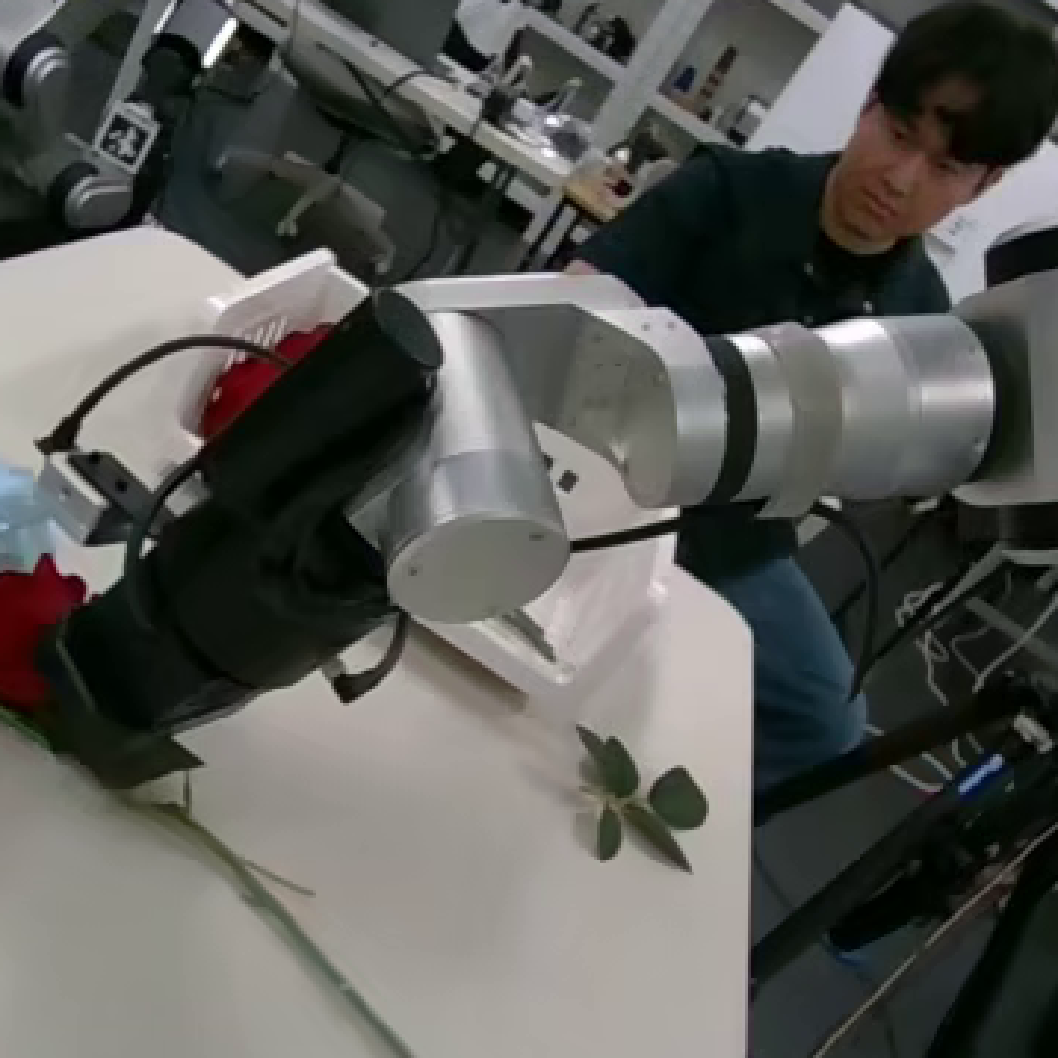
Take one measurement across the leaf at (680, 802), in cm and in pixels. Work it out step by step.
Real size: about 4.5 cm
Edges: (659, 780), (702, 824)
Size in the image = sqrt((702 - 659)^2 + (824 - 780)^2) = 62 px
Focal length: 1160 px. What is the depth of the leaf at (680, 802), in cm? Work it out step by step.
Distance from the camera = focal length * real size / size in the image = 1160 * 4.5 / 62 = 84.2 cm
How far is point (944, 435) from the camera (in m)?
0.457
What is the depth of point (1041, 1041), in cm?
232.0
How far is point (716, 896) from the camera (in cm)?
76.6
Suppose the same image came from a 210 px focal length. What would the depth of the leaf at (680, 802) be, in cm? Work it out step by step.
Distance from the camera = focal length * real size / size in the image = 210 * 4.5 / 62 = 15.2 cm
